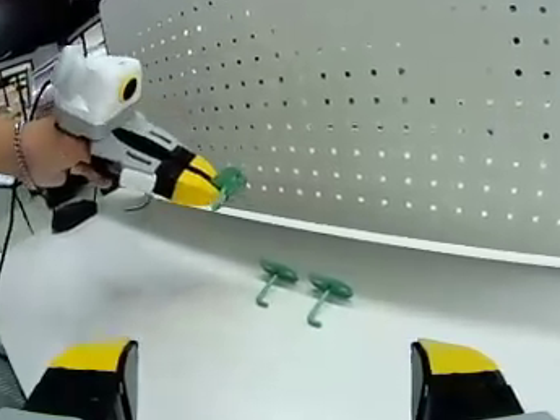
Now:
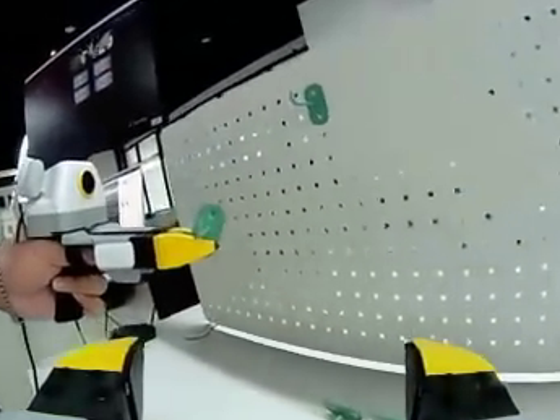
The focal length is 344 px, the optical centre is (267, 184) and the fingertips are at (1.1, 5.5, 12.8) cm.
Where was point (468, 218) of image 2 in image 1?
[411, 100]
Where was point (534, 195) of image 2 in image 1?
[482, 88]
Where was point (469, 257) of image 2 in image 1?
[411, 140]
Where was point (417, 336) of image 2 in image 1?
[356, 213]
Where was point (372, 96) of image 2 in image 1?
out of view
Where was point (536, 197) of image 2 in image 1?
[484, 90]
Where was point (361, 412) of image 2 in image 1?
[296, 272]
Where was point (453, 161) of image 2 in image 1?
[398, 41]
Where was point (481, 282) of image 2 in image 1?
[422, 168]
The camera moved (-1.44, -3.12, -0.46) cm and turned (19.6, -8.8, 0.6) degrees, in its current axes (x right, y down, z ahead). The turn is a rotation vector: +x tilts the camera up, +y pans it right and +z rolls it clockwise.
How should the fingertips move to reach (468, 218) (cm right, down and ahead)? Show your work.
In image 1: (411, 100)
Lens distortion: too large to triangulate
Depth by eye ~ 26.7 cm
Right of the camera ~ 17.8 cm
Down from the camera ~ 3.0 cm
From the fingertips = (right, down, depth) - fingertips = (17.8, 3.0, 26.7) - (1.1, 5.5, 12.8) = (16.7, -2.5, 13.9) cm
Between the fingers? no
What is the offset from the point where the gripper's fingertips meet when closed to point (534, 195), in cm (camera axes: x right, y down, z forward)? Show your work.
In image 1: (482, 88)
Lens distortion: too large to triangulate
Depth by eye ~ 22.1 cm
Right of the camera ~ 22.0 cm
Down from the camera ~ 0.9 cm
From the fingertips = (right, down, depth) - fingertips = (22.0, 0.9, 22.1) - (1.1, 5.5, 12.8) = (20.9, -4.6, 9.3) cm
Between the fingers? no
